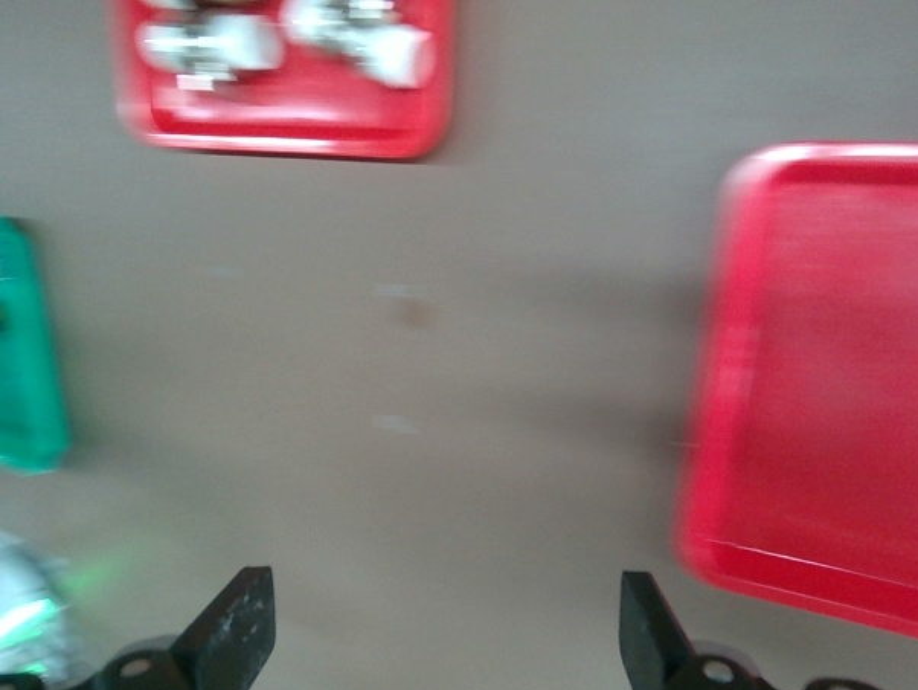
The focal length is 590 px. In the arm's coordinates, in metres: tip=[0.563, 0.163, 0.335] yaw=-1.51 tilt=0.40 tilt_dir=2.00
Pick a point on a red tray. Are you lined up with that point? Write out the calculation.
Red tray: pixel (828, 502)
Where the gripper would land: (629, 340)
Error right in the image ≈ 0.157 m
Error up in the image ≈ -0.117 m
Image right, in the arm's axes = (cos(yaw), sin(yaw)) = (cos(-1.51), sin(-1.51)) = (0.061, -0.998)
Image up, in the arm's axes = (-sin(yaw), cos(yaw)) = (0.998, 0.061)
Move = error right × image right + error up × image up = 0.157 × (0.061, -0.998) + (-0.117) × (0.998, 0.061) = (-0.107, -0.164) m
Goal = tip + move = (0.563, 0.163) + (-0.107, -0.164) = (0.456, -0.001) m
Length of the move = √((-0.107)² + (-0.164)²) = 0.196 m
Lined up (within 0.02 m)? 0.196 ≥ 0.02, so no
